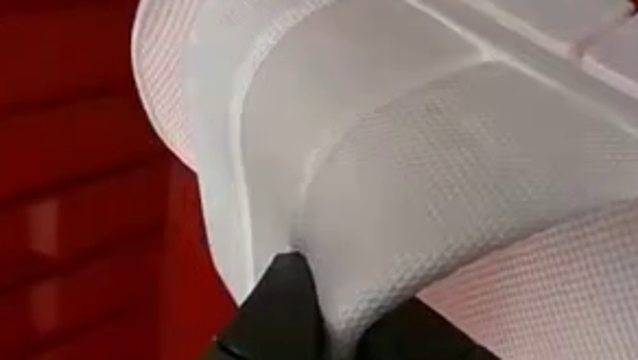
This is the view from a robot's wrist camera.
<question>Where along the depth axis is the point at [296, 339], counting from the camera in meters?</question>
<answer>The distance between the lens and the point at [296, 339] is 0.075 m.</answer>
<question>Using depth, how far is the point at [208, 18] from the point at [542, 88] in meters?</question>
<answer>Measured point to point, the point at [208, 18] and the point at [542, 88] are 0.071 m apart.</answer>
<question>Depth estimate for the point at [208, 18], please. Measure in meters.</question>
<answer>Relative to the camera, the point at [208, 18] sits at a depth of 0.149 m.</answer>
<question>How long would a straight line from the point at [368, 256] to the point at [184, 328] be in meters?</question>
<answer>Straight-line distance, the point at [368, 256] to the point at [184, 328]: 0.233 m.</answer>
